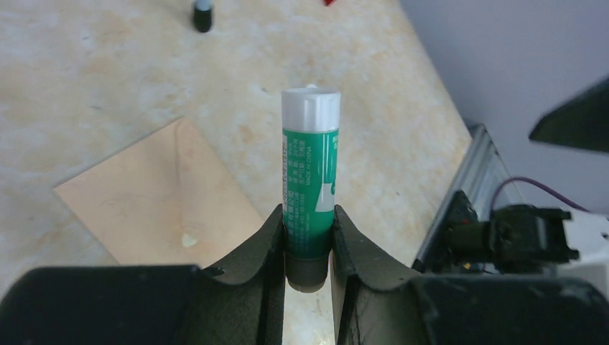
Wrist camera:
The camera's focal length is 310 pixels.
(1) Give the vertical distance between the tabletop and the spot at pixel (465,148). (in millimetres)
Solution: Around 0 mm
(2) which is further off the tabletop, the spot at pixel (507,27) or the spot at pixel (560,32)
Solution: The spot at pixel (560,32)
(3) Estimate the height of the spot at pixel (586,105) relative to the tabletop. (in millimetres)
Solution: Around 248 mm
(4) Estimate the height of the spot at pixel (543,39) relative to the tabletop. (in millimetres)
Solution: Around 155 mm
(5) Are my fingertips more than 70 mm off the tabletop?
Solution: Yes
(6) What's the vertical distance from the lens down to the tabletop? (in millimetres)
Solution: Around 270 mm
